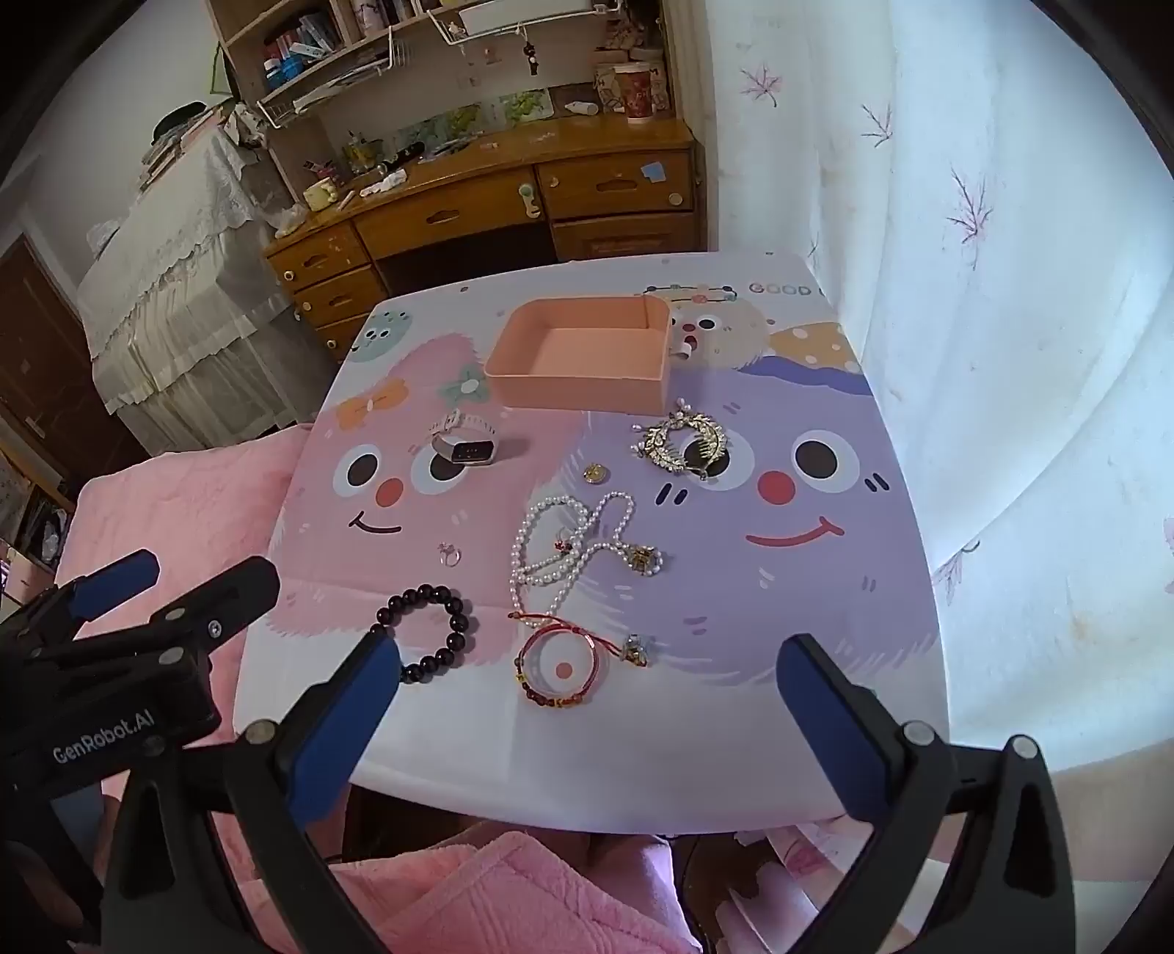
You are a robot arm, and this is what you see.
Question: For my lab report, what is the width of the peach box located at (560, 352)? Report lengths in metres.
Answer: 0.183 m

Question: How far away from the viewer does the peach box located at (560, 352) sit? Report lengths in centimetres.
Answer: 47.7 cm

